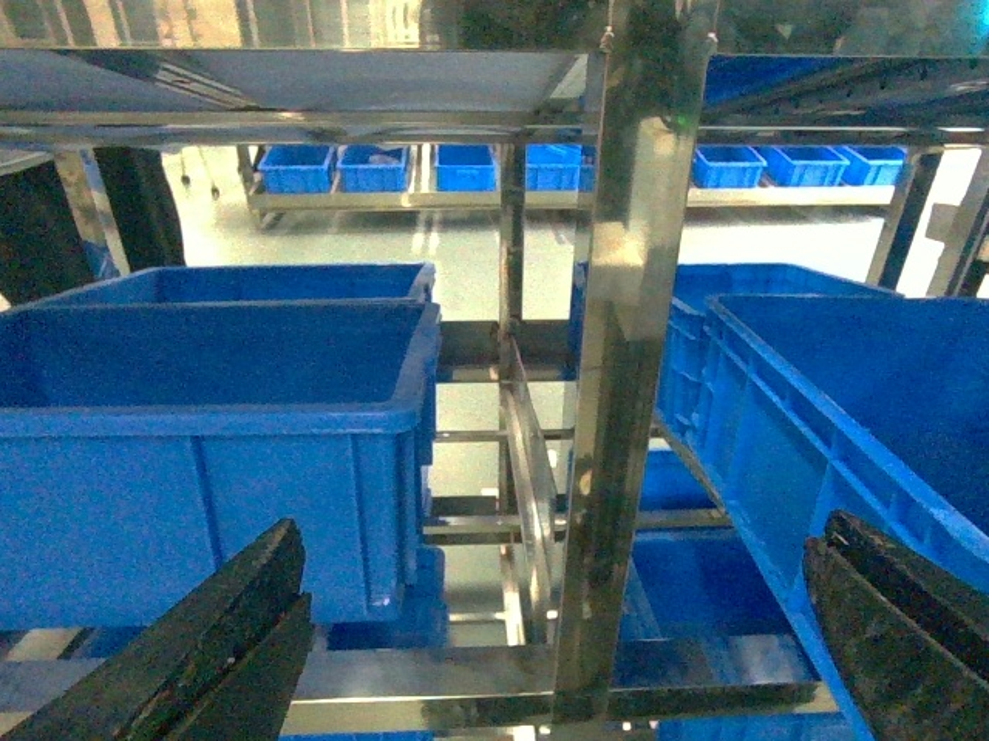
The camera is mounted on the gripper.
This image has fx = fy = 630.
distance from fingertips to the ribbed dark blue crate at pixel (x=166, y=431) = 33.9 cm
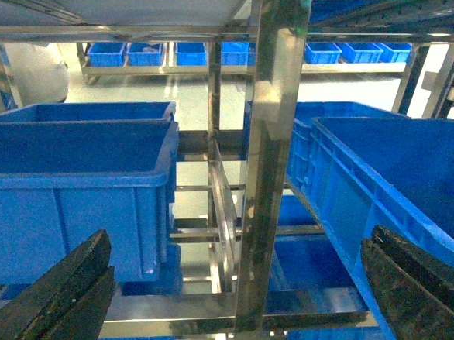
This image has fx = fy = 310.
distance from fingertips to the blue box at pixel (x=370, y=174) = 35.9 cm
